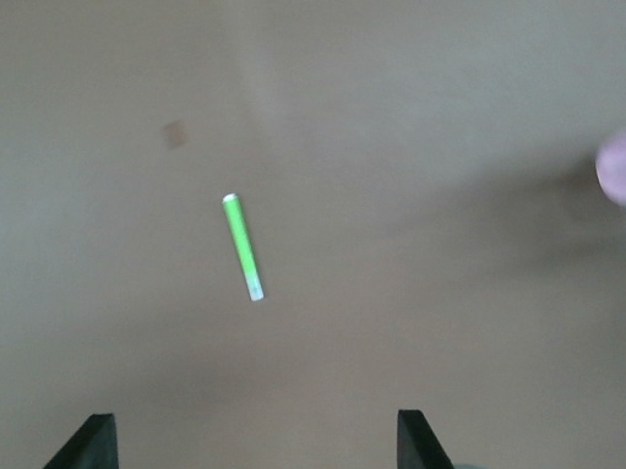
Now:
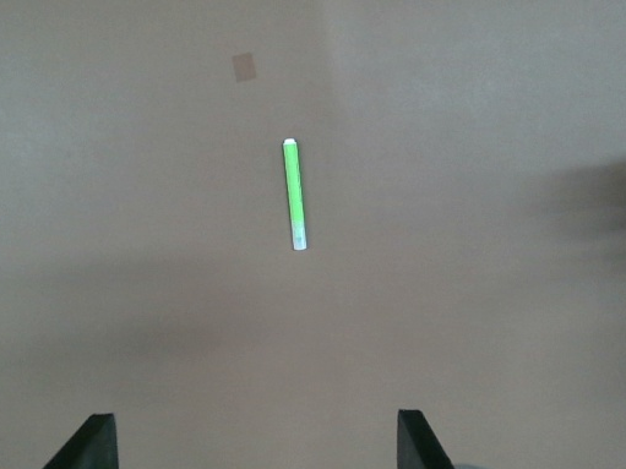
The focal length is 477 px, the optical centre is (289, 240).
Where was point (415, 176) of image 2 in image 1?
[358, 209]
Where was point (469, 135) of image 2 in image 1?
[402, 161]
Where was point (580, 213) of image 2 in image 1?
[526, 217]
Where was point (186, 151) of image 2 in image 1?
[134, 222]
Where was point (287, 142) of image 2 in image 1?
[228, 198]
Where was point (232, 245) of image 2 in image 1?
[193, 305]
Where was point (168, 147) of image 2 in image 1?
[116, 222]
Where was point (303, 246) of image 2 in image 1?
[260, 296]
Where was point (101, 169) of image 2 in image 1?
[56, 253]
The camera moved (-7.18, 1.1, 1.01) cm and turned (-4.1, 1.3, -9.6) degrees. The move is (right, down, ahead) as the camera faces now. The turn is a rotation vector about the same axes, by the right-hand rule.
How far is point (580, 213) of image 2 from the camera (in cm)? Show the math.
In image 1: (526, 217)
Lens distortion: small
Without the rotation = (526, 217) rotated by (4.1, -1.3, 9.6) degrees = (517, 222)
Disparity in x = 517 − 580 = -63 px
Pixels from centre = 517 − 289 = 228 px
Depth = (focal length × move right − pixels from centre × move ahead) / disparity = (477 × (-7.18) − 228 × 1.01) / (-63) = (-3424.86 − 230.28) / (-63) = -3655.14 / (-63) = 58.0 cm
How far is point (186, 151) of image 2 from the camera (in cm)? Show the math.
In image 1: (134, 222)
Lens distortion: small
Without the rotation = (134, 222) rotated by (4.1, -1.3, 9.6) degrees = (129, 161)
Disparity in x = 129 − 186 = -57 px
Pixels from centre = 129 − 289 = -160 px
Depth = (focal length × move right − pixels from centre × move ahead) / disparity = (477 × (-7.18) − (-160) × 1.01) / (-57) = (-3424.86 − (-161.6)) / (-57) = -3263.26 / (-57) = 57.3 cm
